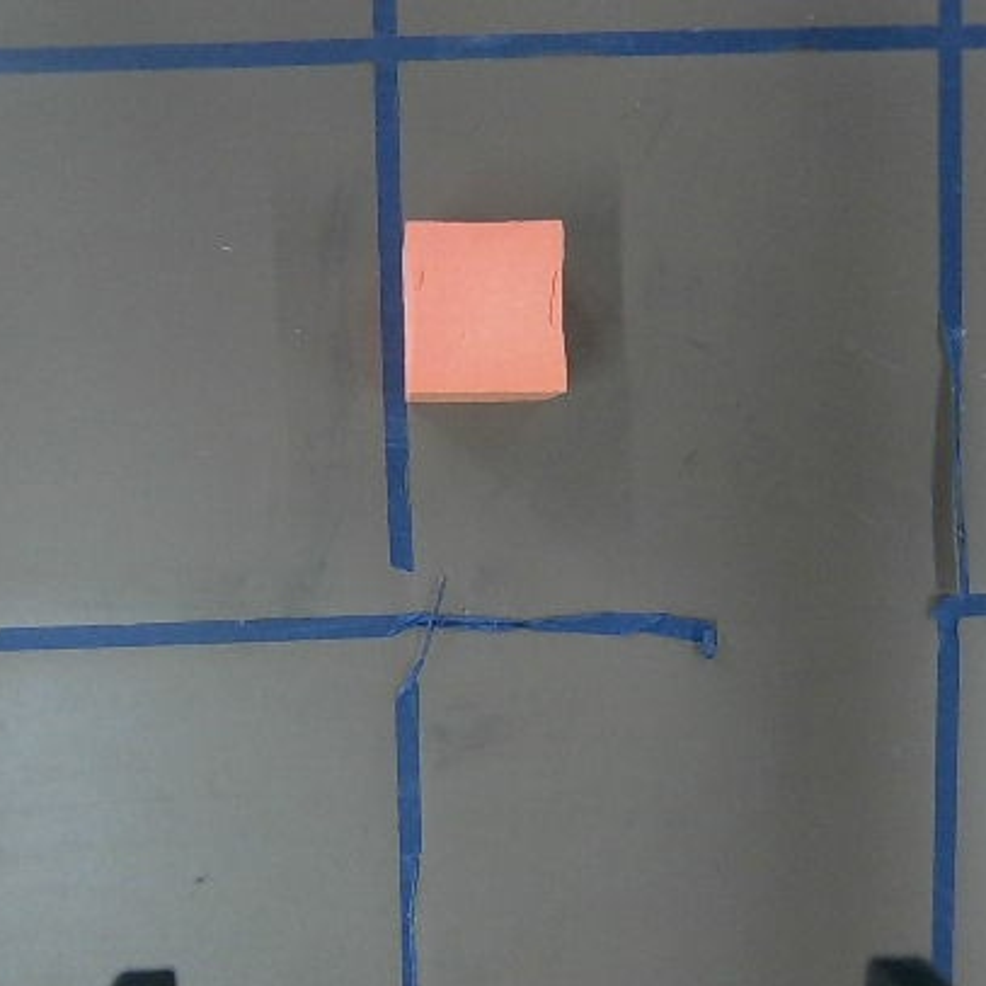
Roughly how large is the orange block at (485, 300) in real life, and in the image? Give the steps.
Real size ~ 6.5 cm
Edges: (485, 224), (485, 400)
Apparent size = 400 - 224 = 176 px
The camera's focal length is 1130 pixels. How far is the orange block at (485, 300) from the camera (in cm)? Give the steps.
Depth = focal length * real size / apparent size = 1130 * 6.5 / 176 = 41.7 cm
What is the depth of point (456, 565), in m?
0.484
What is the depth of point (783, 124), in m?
0.469
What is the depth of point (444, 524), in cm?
48.2
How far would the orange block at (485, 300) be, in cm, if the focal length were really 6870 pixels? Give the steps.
Depth = focal length * real size / apparent size = 6870 * 6.5 / 176 = 253.7 cm
